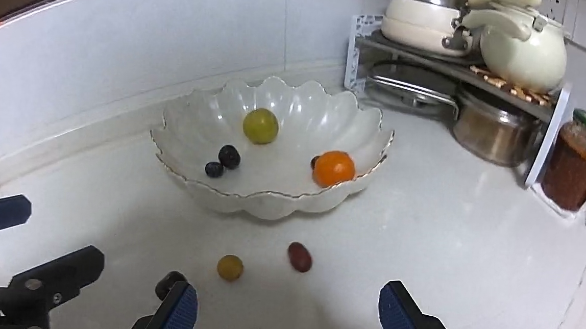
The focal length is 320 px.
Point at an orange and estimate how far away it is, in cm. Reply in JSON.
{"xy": [333, 168], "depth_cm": 33.3}
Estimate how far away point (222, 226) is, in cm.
31.7
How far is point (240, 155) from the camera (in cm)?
37.6
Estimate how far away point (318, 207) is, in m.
0.298
